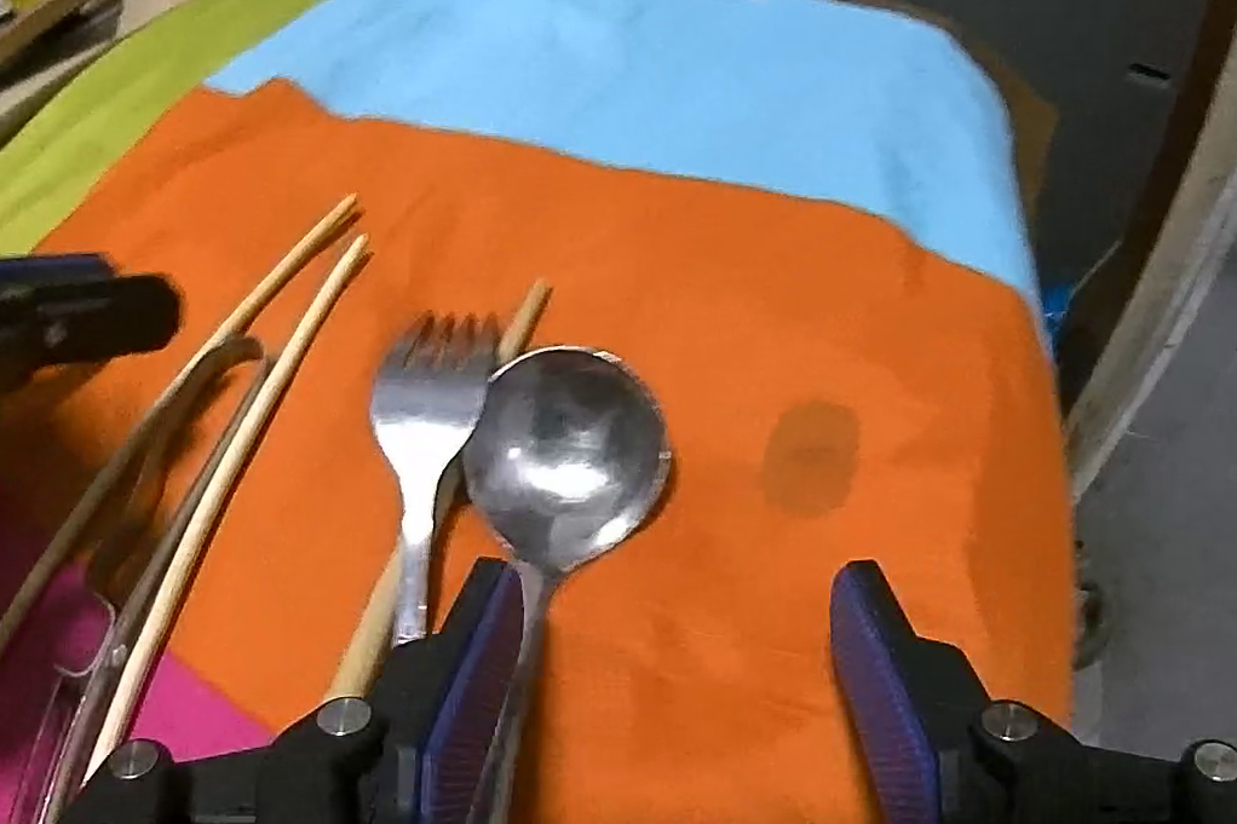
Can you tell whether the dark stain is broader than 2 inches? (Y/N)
N
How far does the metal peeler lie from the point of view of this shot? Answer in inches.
4.0
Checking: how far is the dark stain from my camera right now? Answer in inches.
6.4
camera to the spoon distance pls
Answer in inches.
5.8
